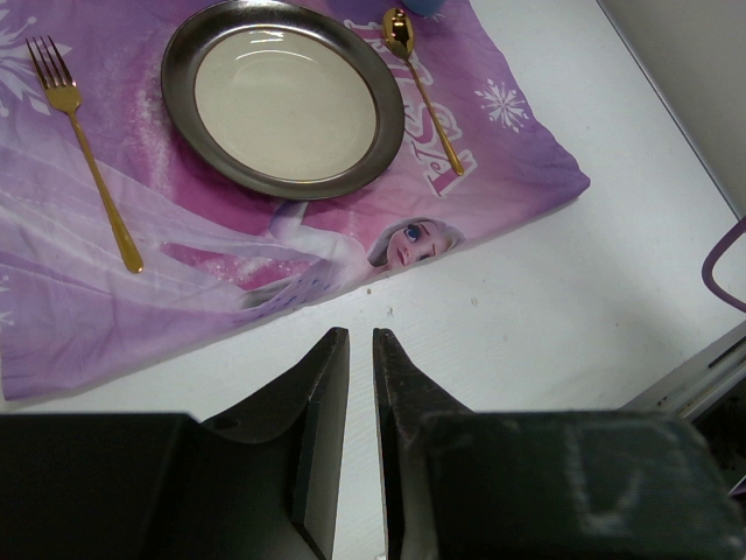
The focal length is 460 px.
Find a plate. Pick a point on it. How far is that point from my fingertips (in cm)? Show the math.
Where the fingertips would meet: at (358, 336), depth ≈ 14.9 cm
Plate: at (286, 102), depth ≈ 43.7 cm
Forward = object depth - fingertip depth = 43.7 - 14.9 = 28.8 cm
Right of the fingertips ≈ -8.1 cm
Down from the fingertips ≈ -19.4 cm
Distance = √(forward² + right² + down²) = √(28.8² + (-8.1)² + (-19.4)²) = 35.7 cm
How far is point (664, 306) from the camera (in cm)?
53.4
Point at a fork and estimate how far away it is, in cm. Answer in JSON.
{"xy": [63, 93], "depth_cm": 36.7}
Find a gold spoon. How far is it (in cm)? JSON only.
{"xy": [398, 26], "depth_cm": 50.9}
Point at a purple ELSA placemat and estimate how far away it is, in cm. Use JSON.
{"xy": [234, 256], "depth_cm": 36.8}
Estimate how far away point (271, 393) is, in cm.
9.0
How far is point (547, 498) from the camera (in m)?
0.03
